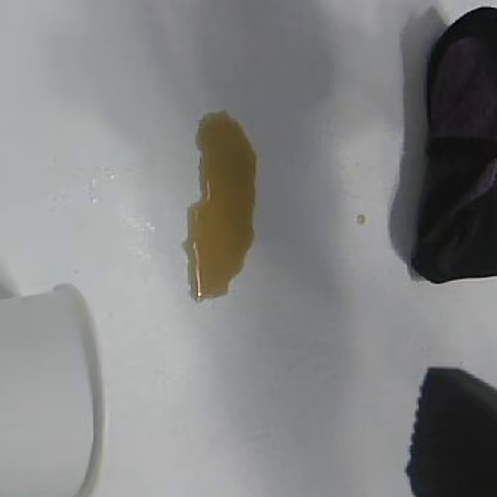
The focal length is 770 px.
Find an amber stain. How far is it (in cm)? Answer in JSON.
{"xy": [224, 201], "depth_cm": 31.4}
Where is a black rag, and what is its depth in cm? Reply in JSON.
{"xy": [464, 141], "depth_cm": 33.6}
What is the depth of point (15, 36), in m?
0.262
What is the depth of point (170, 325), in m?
0.305
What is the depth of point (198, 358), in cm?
31.4
